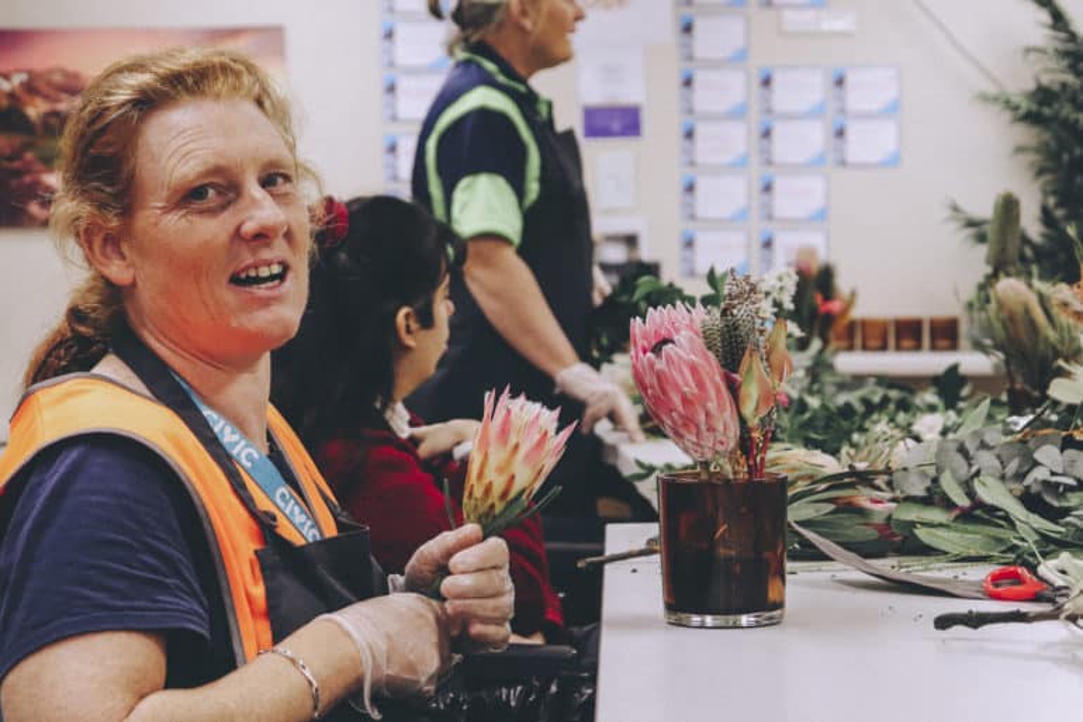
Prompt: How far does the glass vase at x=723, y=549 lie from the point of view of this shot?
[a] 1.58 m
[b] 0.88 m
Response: [a]

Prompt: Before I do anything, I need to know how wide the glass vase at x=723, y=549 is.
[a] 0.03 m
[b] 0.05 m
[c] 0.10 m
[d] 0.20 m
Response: [c]

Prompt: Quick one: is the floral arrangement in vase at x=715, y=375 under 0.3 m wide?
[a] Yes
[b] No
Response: [a]

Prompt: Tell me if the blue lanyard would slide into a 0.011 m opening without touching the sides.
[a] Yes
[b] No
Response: [b]

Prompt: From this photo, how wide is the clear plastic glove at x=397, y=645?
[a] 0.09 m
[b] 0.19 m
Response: [a]

